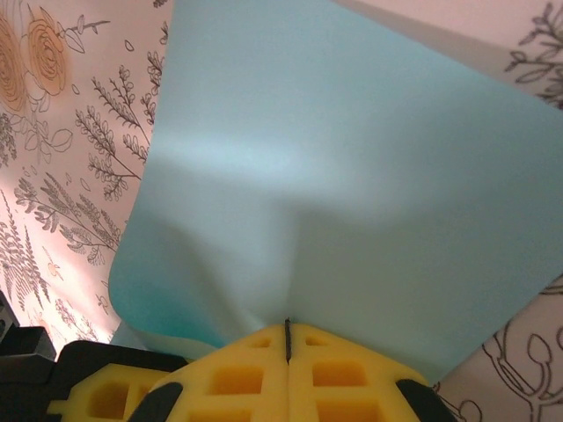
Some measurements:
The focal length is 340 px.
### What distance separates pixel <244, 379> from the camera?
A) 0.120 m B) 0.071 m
B) 0.071 m

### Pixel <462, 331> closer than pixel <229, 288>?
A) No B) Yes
B) Yes

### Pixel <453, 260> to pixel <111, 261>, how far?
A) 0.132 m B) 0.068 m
A) 0.132 m

